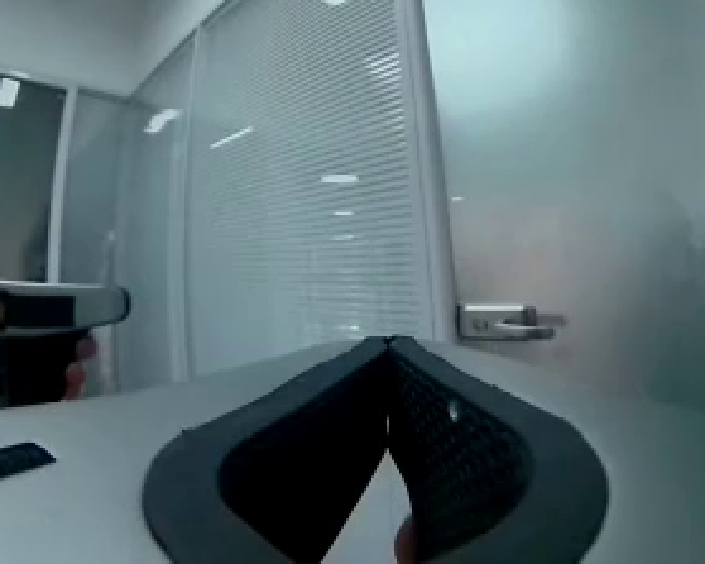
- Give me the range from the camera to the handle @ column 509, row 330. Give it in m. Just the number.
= 0.72
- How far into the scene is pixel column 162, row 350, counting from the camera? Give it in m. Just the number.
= 1.83
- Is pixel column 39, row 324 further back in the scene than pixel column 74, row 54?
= no
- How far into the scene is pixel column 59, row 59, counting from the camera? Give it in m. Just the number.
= 1.90
